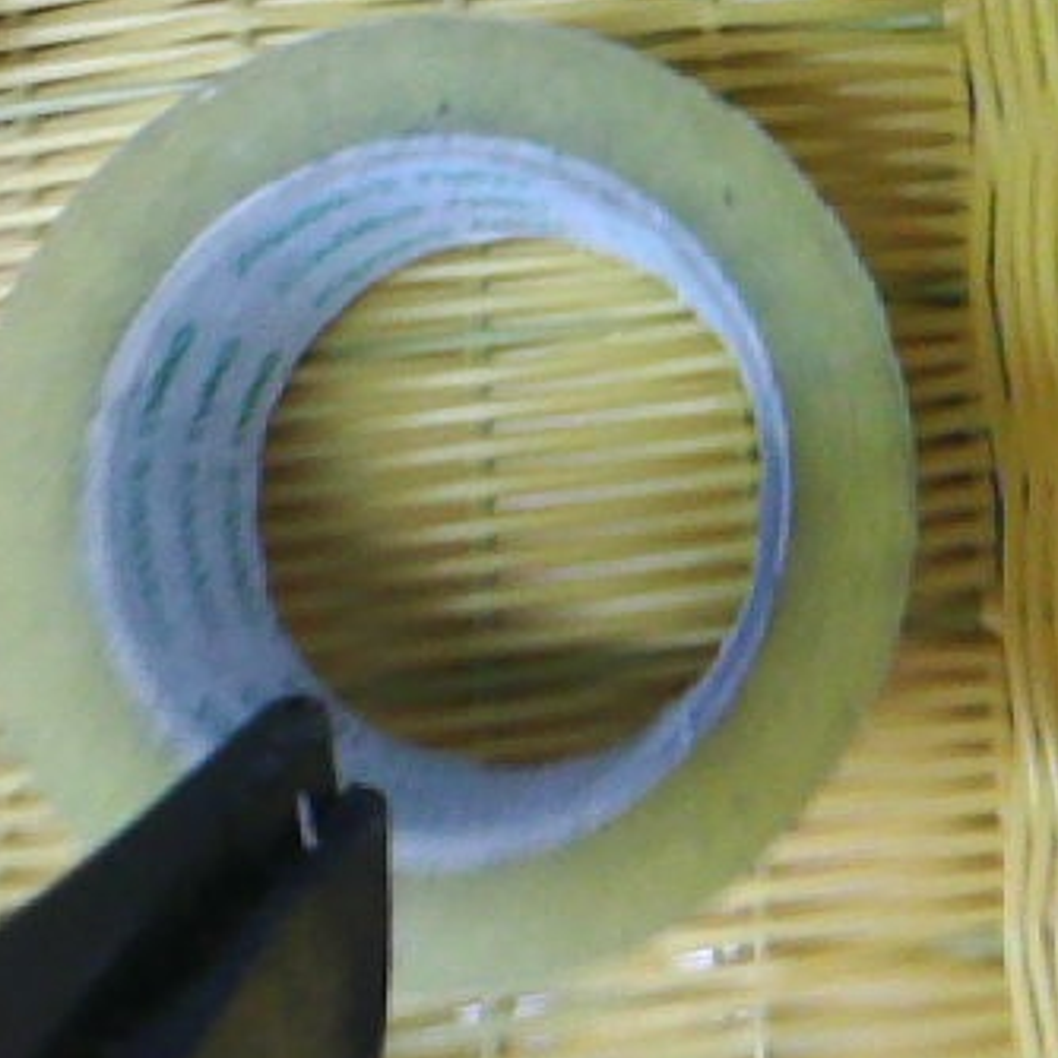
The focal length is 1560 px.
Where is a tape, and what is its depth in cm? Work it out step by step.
Position in the image: (356, 153)
Edges: (22, 275), (871, 696)
Size in the image = √((871 − 22)² + (696 − 275)²) = 948 px
Real size ≈ 11.2 cm
Depth = focal length × real size ÷ size in the image = 1560 × 11.2 ÷ 948 = 18.4 cm
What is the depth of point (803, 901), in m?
0.223
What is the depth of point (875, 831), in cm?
22.4
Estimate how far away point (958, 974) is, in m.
0.221
